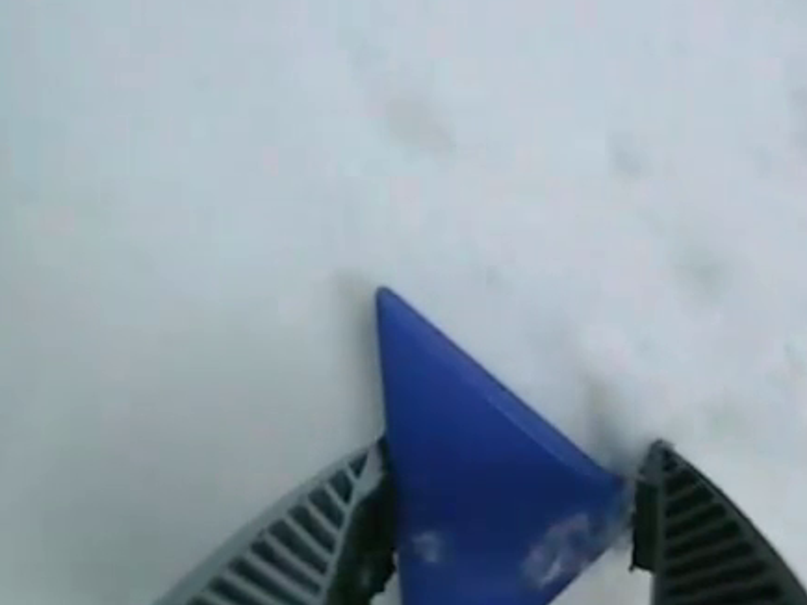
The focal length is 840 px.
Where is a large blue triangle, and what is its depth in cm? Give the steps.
Location: (507, 509)
Edges: (398, 503), (623, 483)
Span in pixels = √((623 - 398)² + (503 - 483)²) = 226 px
True span ≈ 3.2 cm
Depth = focal length · true span / span in pixels = 840 · 3.2 / 226 = 11.9 cm
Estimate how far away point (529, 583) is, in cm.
11.9
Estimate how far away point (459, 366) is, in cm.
11.4
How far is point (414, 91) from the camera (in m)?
0.108
